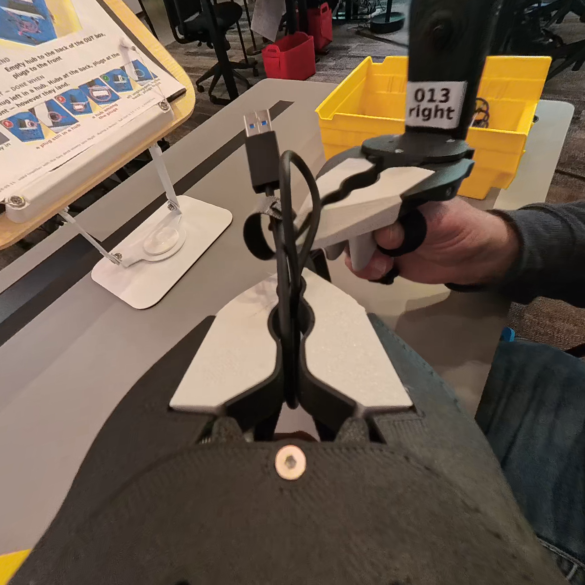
- point-to-point distance the surface at [136, 83]–the surface at [122, 527] (centimetres): 42.3
- the surface at [92, 99] distance to camera (centimetres): 27.6
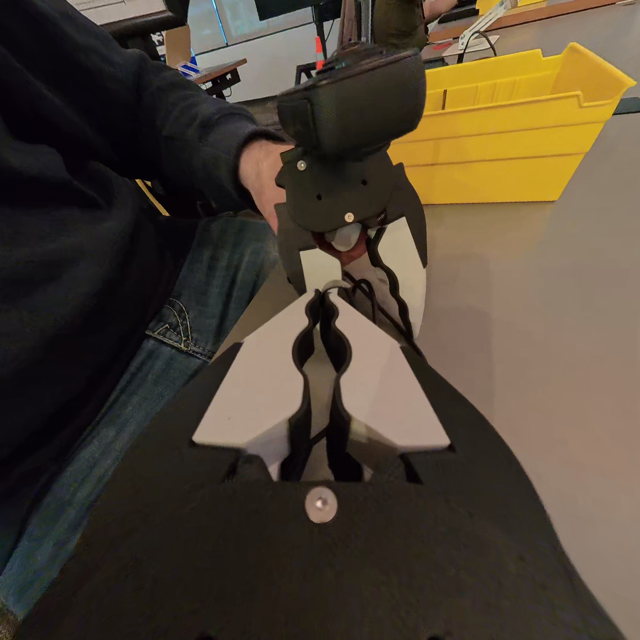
- point-to-point distance the surface at [65, 35]–the surface at [202, 79] (centimetres): 271.9
- the surface at [194, 352] distance to camera (centimetres): 28.9
